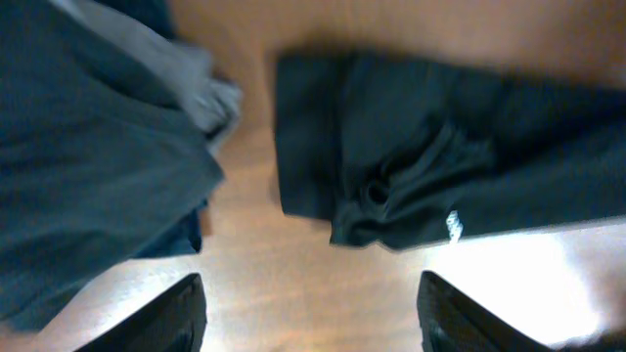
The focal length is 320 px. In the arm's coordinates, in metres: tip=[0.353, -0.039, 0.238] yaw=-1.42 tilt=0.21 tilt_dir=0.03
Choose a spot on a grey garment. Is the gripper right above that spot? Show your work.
Grey garment: at (179, 63)
Where the gripper would land: (307, 151)
Gap right in the picture ~ -0.118 m
Gap up in the picture ~ 0.085 m
Picture right, in the arm's axes = (cos(yaw), sin(yaw)) = (cos(-1.42), sin(-1.42)) = (0.150, -0.989)
Picture up, in the arm's axes = (-sin(yaw), cos(yaw)) = (0.989, 0.150)
Move = gap right * picture right + gap up * picture up = -0.118 * (0.150, -0.989) + 0.085 * (0.989, 0.150) = (0.066, 0.129) m
Target = tip + move = (0.353, -0.039) + (0.066, 0.129) = (0.419, 0.090) m
Length of the move = sqrt(0.066**2 + 0.129**2) = 0.145 m
Lined up (within 0.02 m)? 0.145 >= 0.02, so no
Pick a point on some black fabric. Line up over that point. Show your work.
Black fabric: at (421, 141)
Where the gripper would land: (307, 151)
Gap right in the picture ~ 0.110 m
Gap up in the picture ~ 0.016 m
Picture right, in the arm's axes = (cos(yaw), sin(yaw)) = (cos(-1.42), sin(-1.42)) = (0.150, -0.989)
Picture up, in the arm's axes = (-sin(yaw), cos(yaw)) = (0.989, 0.150)
Move = gap right * picture right + gap up * picture up = 0.110 * (0.150, -0.989) + 0.016 * (0.989, 0.150) = (0.032, -0.106) m
Target = tip + move = (0.353, -0.039) + (0.032, -0.106) = (0.385, -0.145) m
Length of the move = sqrt(0.032**2 + (-0.106)**2) = 0.111 m
Lined up already (within 0.02 m)? 0.111 >= 0.02, so no
